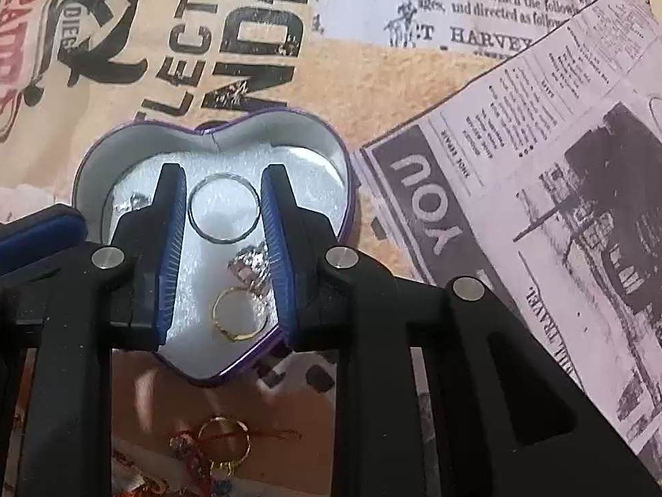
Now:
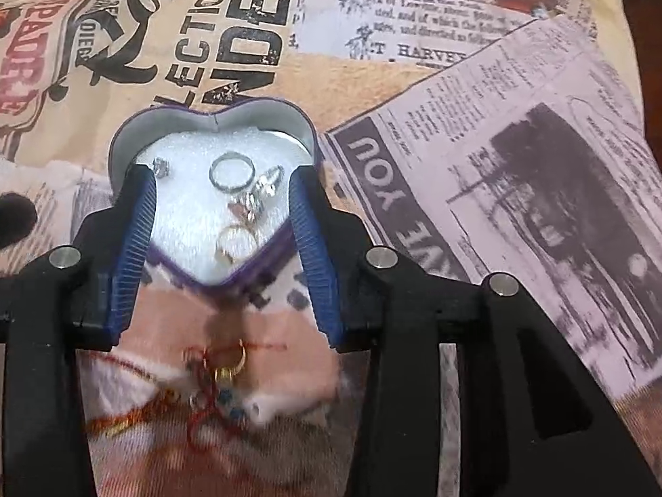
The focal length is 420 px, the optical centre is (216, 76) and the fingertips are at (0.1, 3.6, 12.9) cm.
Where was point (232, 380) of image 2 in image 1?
[232, 471]
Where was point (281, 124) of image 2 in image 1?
[303, 138]
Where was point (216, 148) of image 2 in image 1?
[216, 174]
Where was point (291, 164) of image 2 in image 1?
[313, 198]
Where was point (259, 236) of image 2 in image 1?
[268, 306]
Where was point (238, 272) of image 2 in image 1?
[238, 360]
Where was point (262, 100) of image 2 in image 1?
[276, 109]
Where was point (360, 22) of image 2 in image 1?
out of view
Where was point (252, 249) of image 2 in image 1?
[258, 326]
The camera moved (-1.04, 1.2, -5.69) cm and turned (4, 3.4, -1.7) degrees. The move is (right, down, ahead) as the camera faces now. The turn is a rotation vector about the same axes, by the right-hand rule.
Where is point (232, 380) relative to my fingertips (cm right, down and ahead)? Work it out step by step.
Same point in image 1: (232, 471)
Lens distortion: too large to triangulate
Depth by eye ~ 14.2 cm
Right of the camera ~ 0.7 cm
Down from the camera ~ 12.8 cm
From the fingertips = (right, down, depth) - fingertips = (0.7, 12.8, 14.2) - (0.1, 3.6, 12.9) = (0.6, 9.2, 1.3) cm
Is that point where the fingertips would close? no
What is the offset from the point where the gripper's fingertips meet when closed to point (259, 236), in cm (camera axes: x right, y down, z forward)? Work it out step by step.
Same point in image 1: (268, 306)
Lens distortion: too large to triangulate
Depth by eye ~ 16.4 cm
Right of the camera ~ 1.8 cm
Down from the camera ~ 6.6 cm
From the fingertips = (right, down, depth) - fingertips = (1.8, 6.6, 16.4) - (0.1, 3.6, 12.9) = (1.7, 3.0, 3.5) cm
Is that point where the fingertips would close? no
